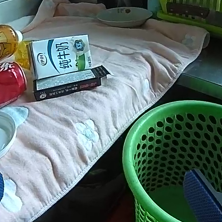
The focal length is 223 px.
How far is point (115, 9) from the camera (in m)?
0.743
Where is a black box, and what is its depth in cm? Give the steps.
Position in the image: (70, 82)
Edge pixels: (33, 91), (106, 75)
Apparent size = √((106 - 33)² + (91 - 75)²) = 75 px
Real size ≈ 11.9 cm
Depth = focal length × real size / apparent size = 223 × 11.9 / 75 = 35.4 cm
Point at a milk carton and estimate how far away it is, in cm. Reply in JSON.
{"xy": [61, 57], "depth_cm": 37.0}
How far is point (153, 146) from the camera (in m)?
0.396
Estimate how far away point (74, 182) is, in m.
0.278
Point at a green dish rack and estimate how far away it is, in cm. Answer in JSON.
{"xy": [218, 31], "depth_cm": 49.4}
